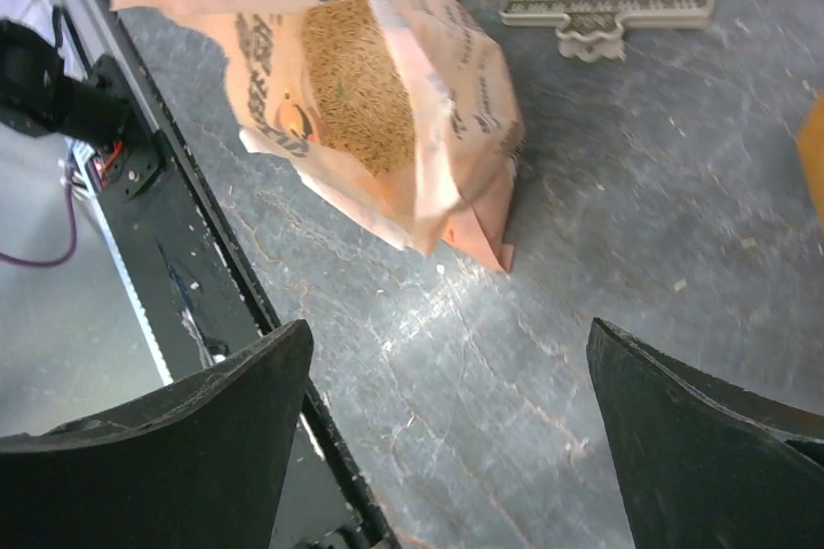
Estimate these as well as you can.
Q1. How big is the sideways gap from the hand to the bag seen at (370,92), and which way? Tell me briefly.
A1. Close to 0.035 m left.

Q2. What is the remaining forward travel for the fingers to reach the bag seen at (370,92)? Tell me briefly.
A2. About 0.127 m, forward only.

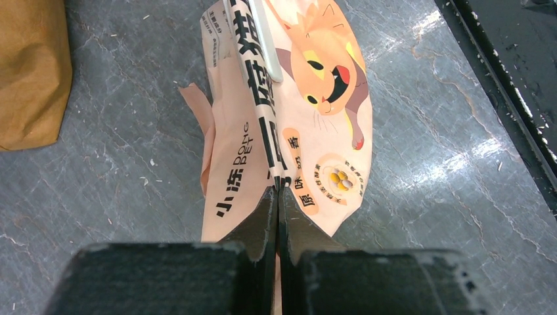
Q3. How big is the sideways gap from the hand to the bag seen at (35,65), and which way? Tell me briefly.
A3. Close to 0.252 m left.

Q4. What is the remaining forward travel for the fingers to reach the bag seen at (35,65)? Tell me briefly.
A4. About 0.178 m, forward only.

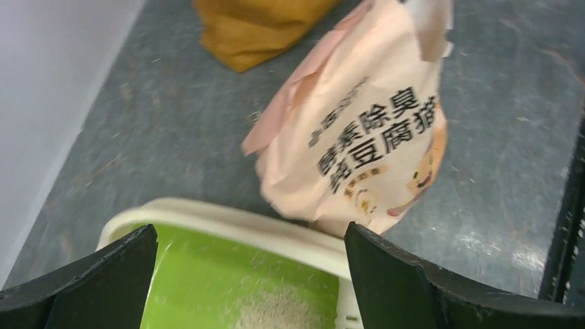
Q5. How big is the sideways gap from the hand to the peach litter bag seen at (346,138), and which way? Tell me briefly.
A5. Close to 0.080 m right.

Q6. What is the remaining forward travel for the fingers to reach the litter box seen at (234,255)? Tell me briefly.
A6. About 0.152 m, forward only.

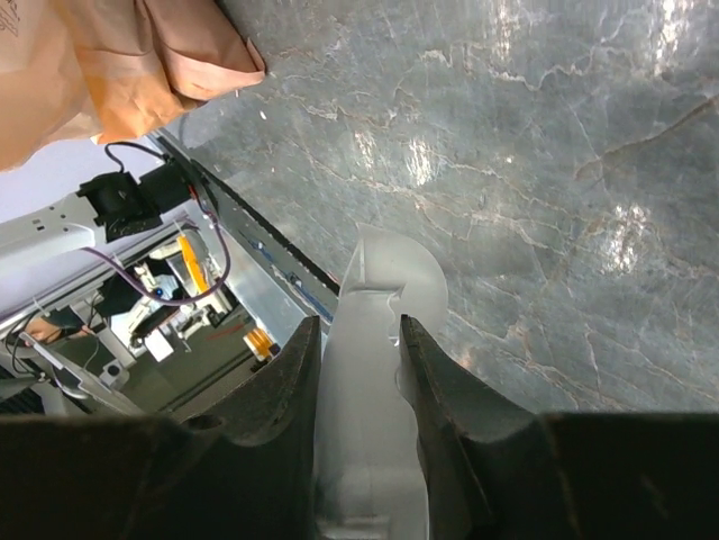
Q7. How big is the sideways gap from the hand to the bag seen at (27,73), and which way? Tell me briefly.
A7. Close to 0.165 m left.

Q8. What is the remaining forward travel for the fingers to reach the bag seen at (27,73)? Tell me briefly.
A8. About 0.144 m, forward only.

